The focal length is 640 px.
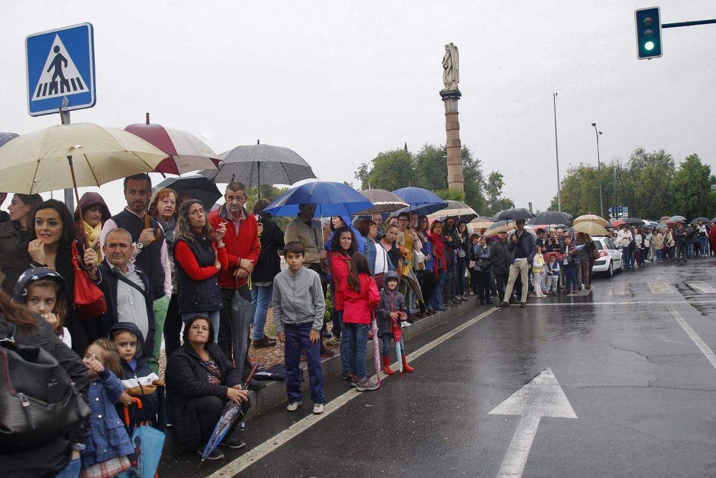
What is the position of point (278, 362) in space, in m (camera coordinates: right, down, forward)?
(-0.97, 1.50, 7.75)

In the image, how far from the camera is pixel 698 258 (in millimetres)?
34000

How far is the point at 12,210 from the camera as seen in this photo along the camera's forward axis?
5301 millimetres

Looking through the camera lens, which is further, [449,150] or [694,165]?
[694,165]

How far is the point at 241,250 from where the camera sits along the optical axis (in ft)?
21.9

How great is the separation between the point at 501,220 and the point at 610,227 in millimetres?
21056

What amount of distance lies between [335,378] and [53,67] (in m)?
4.48

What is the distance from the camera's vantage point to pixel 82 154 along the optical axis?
15.8 feet

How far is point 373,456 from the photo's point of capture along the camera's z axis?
488cm

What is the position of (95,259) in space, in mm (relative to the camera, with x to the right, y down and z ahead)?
(-1832, 144, 4457)

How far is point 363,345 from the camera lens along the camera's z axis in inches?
277

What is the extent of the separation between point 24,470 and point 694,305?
1340 cm

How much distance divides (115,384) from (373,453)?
2.07 meters

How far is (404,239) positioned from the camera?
1124 cm

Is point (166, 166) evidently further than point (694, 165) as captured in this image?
No

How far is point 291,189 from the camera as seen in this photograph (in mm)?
8453

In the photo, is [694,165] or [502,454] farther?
[694,165]

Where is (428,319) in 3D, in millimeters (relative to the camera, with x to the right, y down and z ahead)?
(1289, 1474, 11633)

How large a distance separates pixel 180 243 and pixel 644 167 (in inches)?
3263

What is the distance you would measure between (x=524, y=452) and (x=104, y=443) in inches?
117

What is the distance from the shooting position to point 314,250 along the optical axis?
8648 millimetres

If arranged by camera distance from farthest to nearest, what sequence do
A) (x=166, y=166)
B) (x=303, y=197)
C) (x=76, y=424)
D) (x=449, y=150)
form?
(x=449, y=150) > (x=303, y=197) > (x=166, y=166) > (x=76, y=424)

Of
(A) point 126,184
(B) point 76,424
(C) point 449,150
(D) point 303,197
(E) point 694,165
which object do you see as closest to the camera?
(B) point 76,424
